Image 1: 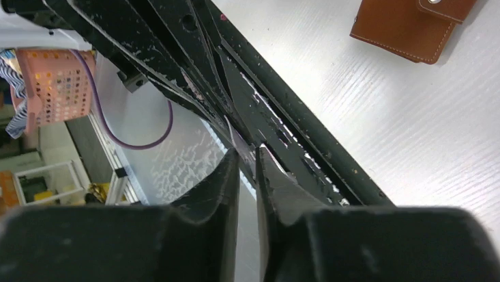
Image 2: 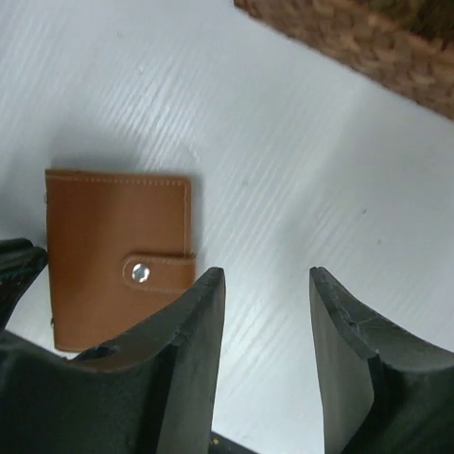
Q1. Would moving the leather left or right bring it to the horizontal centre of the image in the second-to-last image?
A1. left

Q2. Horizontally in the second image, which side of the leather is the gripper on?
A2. right

